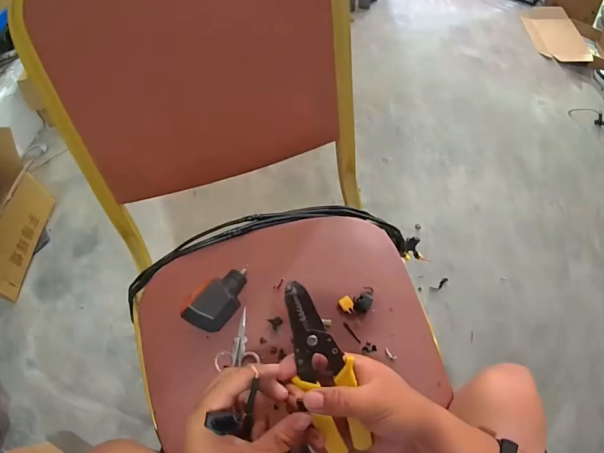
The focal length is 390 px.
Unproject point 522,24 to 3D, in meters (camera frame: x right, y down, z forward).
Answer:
(1.172, -1.016, 1.560)

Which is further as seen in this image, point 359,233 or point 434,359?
point 359,233

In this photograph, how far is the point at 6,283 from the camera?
2.968 feet

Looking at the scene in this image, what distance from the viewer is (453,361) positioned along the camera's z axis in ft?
2.91

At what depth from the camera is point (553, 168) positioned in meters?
1.12

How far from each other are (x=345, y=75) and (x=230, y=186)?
29.44 inches

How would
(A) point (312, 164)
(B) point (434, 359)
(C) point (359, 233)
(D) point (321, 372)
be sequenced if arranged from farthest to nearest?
(A) point (312, 164) → (C) point (359, 233) → (B) point (434, 359) → (D) point (321, 372)

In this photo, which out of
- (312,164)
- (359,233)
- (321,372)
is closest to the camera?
(321,372)

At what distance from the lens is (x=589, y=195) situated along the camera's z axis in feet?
3.47

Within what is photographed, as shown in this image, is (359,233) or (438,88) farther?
(438,88)

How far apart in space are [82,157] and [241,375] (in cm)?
35.9

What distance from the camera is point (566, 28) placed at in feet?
4.86

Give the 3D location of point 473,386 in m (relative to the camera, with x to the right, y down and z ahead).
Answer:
(0.207, 0.195, 0.404)

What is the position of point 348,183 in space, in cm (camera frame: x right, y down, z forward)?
(7.6, -7.0, 63.2)

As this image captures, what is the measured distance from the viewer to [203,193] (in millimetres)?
1141

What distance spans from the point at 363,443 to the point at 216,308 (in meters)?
0.25

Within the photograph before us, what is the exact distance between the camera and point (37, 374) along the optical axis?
2.763 feet

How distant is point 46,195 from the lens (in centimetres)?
106.4

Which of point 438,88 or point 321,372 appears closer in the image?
point 321,372

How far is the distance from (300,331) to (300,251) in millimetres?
247

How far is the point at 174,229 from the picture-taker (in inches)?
42.15

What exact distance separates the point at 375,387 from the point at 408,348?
0.671ft

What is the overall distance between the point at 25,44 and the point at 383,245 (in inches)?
21.15
